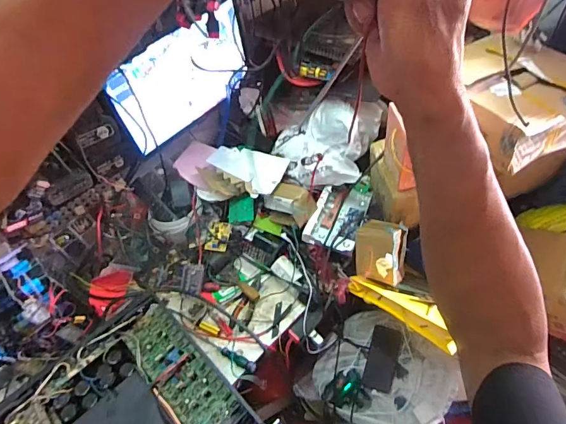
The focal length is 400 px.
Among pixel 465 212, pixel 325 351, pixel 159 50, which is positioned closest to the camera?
pixel 465 212

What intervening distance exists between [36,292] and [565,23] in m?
1.420

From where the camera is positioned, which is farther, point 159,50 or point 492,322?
point 159,50

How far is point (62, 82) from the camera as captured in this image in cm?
19.7

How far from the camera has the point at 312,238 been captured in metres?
1.035

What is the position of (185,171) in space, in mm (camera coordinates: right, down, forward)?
(-264, -111, 1122)

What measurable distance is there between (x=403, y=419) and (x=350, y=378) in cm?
16.0

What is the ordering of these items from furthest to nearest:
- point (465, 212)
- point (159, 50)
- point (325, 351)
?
point (325, 351) > point (159, 50) > point (465, 212)

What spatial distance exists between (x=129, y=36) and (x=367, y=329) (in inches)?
39.39

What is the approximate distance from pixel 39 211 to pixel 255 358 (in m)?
0.613

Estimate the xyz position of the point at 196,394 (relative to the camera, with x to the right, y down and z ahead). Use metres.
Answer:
(-0.181, 0.387, 0.867)

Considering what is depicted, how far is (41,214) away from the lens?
3.269 ft

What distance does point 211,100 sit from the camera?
1.201m

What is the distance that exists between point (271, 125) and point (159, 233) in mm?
436

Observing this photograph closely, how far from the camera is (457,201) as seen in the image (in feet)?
0.974

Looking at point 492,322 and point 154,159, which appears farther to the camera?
point 154,159

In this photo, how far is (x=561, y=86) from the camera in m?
0.926

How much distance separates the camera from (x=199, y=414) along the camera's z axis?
850mm

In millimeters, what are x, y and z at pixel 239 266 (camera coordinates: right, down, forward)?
(-119, 152, 1132)

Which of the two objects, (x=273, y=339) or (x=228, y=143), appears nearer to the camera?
(x=273, y=339)

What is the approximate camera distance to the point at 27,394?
0.909m

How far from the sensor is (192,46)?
1058 mm

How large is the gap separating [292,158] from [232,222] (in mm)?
248
